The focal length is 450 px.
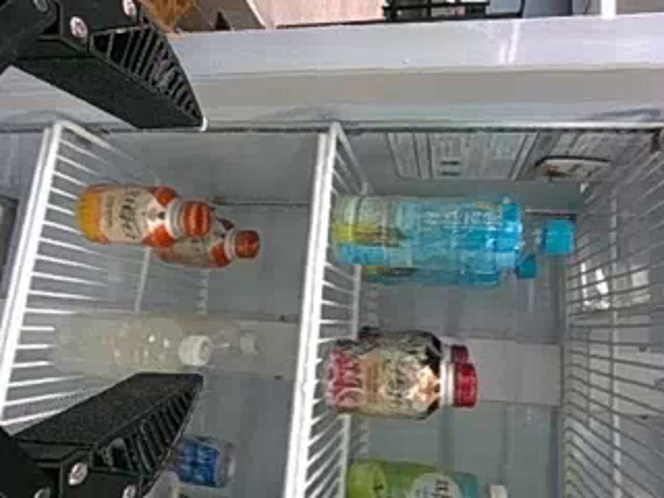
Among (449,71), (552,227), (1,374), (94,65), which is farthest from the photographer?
(1,374)

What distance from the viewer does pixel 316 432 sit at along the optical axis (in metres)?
0.451

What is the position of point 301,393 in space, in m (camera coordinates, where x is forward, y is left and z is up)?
(0.354, 0.023, -0.112)

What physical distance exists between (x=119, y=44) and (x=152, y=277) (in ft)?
1.796

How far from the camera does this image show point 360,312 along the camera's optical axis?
2.104ft

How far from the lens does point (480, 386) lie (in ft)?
2.074

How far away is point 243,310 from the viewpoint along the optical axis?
0.756m

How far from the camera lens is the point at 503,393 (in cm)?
62.2

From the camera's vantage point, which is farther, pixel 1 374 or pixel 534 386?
pixel 534 386

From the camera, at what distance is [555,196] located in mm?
565

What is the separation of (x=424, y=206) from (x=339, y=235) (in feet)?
0.257

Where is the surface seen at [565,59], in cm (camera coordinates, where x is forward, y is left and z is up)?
(30.0, -16.3, 13.3)

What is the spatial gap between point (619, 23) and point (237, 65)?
0.282m

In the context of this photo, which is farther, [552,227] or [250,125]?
[250,125]

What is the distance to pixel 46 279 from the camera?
47.8 centimetres

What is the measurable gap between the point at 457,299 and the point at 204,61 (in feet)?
1.575

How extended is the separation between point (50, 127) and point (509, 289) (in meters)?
0.603

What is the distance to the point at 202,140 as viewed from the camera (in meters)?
0.497

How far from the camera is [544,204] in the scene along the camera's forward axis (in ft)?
1.979

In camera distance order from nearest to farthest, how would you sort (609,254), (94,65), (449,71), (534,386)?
(94,65)
(449,71)
(609,254)
(534,386)

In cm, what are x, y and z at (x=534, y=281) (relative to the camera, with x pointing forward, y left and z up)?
(64.5, -30.0, -4.8)

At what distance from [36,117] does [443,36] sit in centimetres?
42.1

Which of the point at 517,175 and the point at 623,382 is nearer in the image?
the point at 623,382
